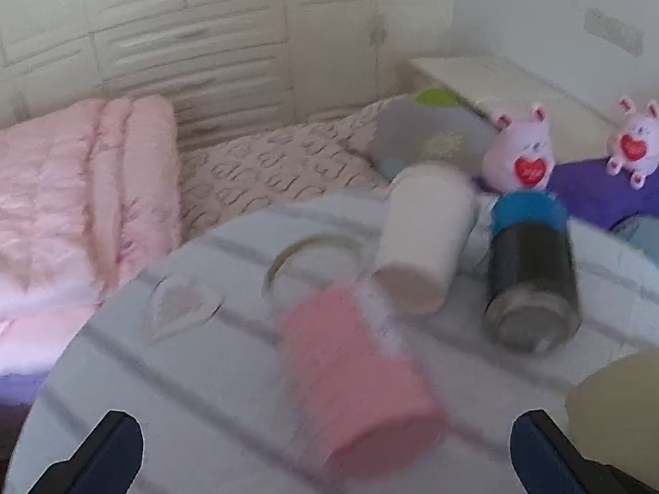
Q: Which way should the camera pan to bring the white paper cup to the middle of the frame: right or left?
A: right
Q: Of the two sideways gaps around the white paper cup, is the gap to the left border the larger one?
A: yes
